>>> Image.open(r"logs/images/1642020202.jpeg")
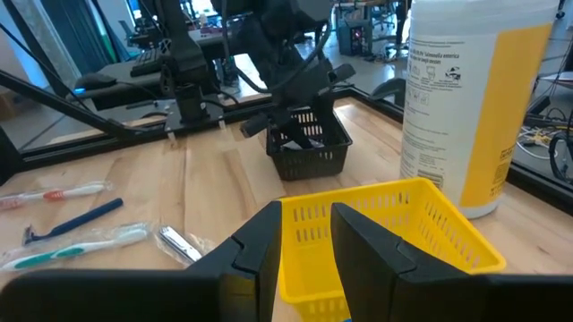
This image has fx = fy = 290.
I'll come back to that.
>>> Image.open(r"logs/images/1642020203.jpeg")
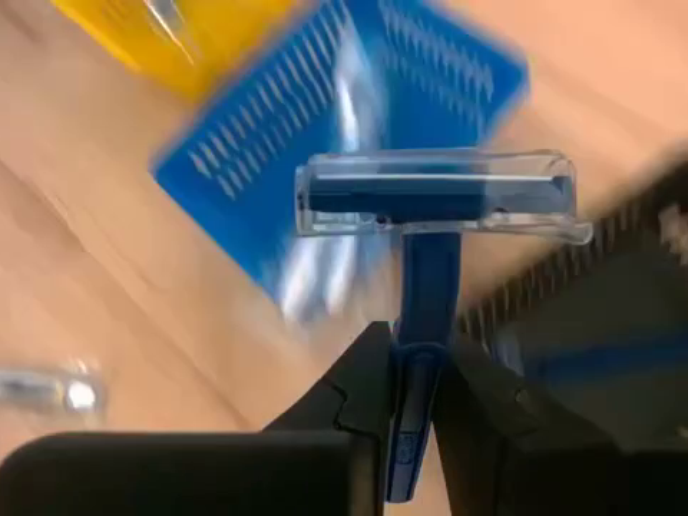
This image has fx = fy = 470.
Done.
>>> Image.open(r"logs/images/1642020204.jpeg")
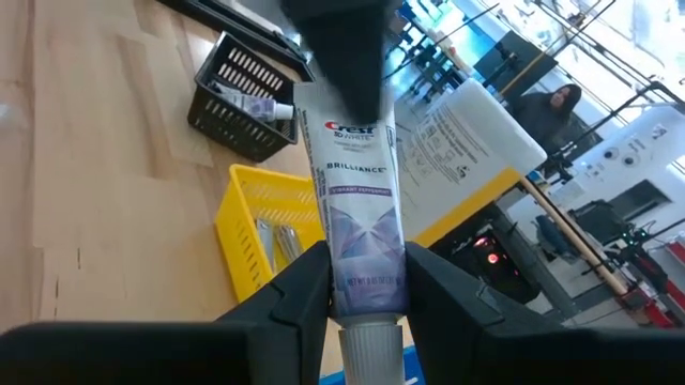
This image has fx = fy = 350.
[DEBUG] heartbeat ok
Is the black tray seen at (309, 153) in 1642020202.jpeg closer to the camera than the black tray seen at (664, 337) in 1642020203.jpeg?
No
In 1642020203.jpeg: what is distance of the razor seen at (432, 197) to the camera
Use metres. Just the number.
0.071
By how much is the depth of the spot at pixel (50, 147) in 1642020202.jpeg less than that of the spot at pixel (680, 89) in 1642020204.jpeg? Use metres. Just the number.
2.290
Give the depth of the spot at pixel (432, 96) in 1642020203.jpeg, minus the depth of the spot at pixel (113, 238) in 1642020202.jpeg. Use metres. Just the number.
-0.073
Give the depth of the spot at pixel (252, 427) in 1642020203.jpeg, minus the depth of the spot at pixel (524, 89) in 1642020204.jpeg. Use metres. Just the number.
-2.893
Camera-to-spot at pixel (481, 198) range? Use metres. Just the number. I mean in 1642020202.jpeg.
0.292
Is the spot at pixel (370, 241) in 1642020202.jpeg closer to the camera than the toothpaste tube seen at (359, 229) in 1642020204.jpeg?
Yes
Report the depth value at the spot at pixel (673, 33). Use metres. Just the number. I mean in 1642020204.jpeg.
2.879
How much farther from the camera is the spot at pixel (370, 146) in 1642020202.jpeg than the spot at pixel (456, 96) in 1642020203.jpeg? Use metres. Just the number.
0.222
